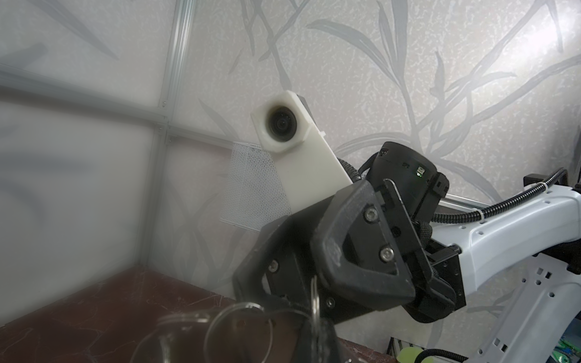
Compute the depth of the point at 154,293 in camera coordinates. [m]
0.640 m

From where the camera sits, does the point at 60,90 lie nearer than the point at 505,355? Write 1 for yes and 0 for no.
0

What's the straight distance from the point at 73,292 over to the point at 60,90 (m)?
0.385 m

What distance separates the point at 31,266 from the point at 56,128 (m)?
0.255 m

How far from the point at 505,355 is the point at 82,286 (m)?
0.796 m

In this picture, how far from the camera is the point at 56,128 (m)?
0.540 m

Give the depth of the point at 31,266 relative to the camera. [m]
0.554 m

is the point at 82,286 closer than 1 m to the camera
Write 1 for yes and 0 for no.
1

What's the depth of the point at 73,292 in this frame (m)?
0.599 m

